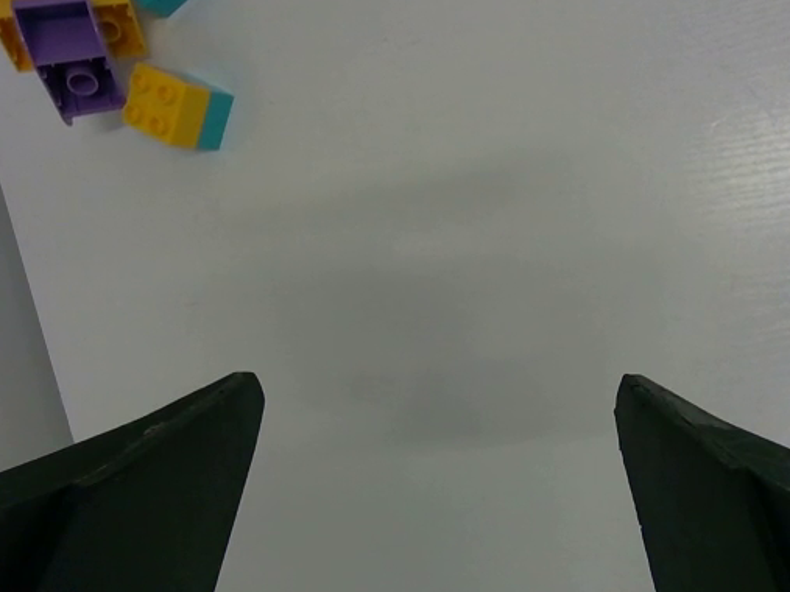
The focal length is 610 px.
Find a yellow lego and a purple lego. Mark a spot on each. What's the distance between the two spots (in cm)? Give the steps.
Yellow lego: pixel (165, 106), depth ≈ 29.7 cm
Purple lego: pixel (58, 28), depth ≈ 27.7 cm
Difference in the image plane ≈ 4.9 cm
Depth difference = 29.7 - 27.7 = 2.0 cm
Total distance = √(difference in the image plane² + depth difference²) = √(4.9² + 2.0²) = 5.3 cm
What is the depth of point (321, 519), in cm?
36.7
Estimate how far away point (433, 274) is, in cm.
31.5
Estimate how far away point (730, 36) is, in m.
0.256
